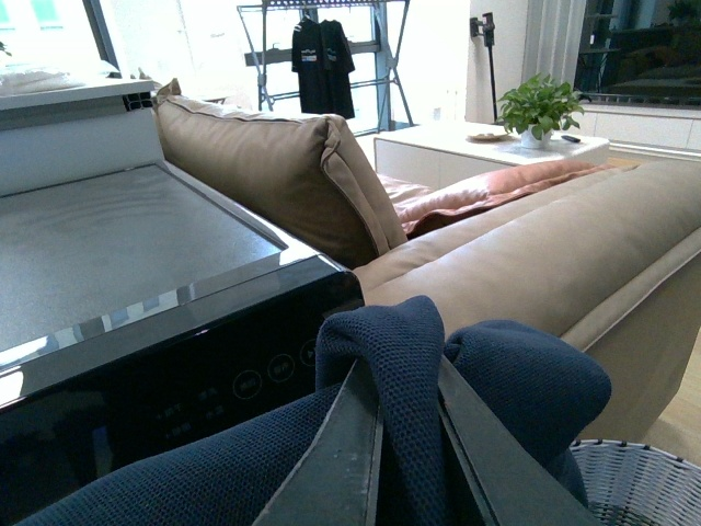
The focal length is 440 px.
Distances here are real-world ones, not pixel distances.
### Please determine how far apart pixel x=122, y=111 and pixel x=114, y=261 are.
39.1 cm.

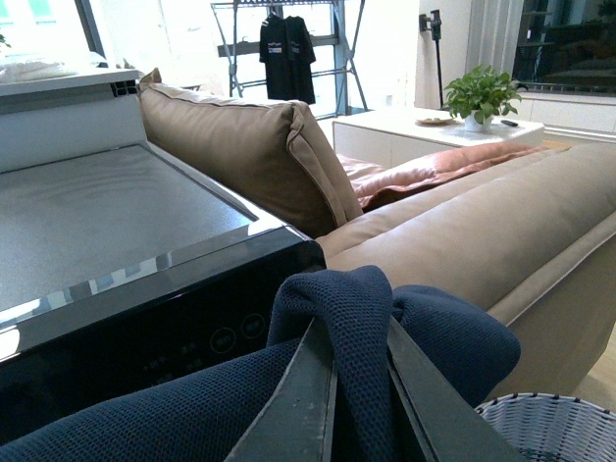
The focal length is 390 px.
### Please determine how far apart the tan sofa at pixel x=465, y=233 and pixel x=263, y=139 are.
34.7 cm.

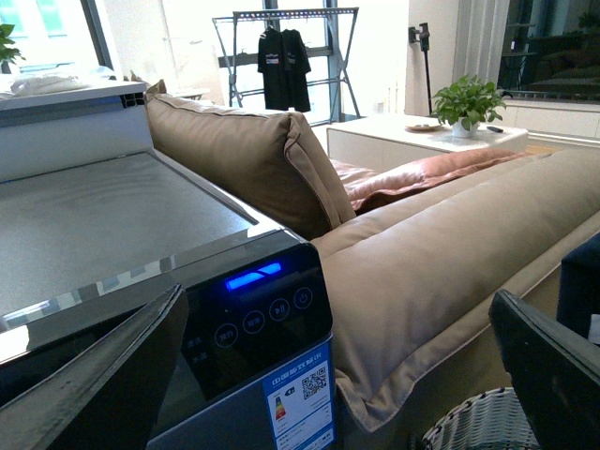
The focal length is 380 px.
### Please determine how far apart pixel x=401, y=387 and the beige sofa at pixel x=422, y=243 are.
20.9 cm.

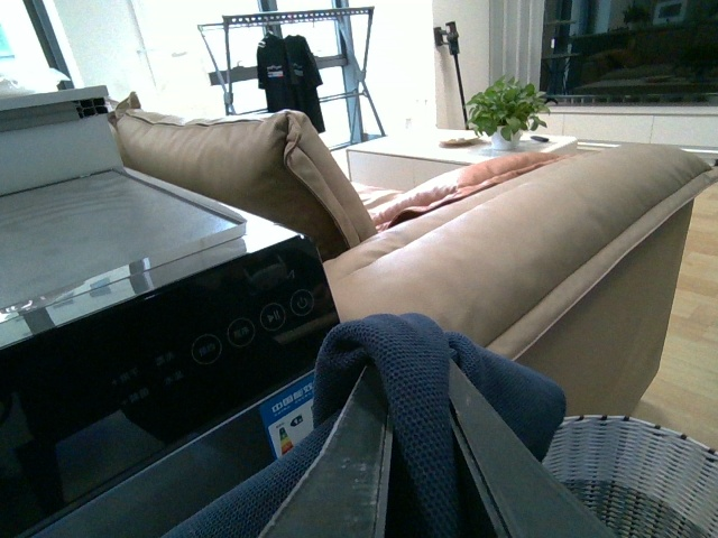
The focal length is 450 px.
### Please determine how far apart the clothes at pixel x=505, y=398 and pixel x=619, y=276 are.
69.3 cm.

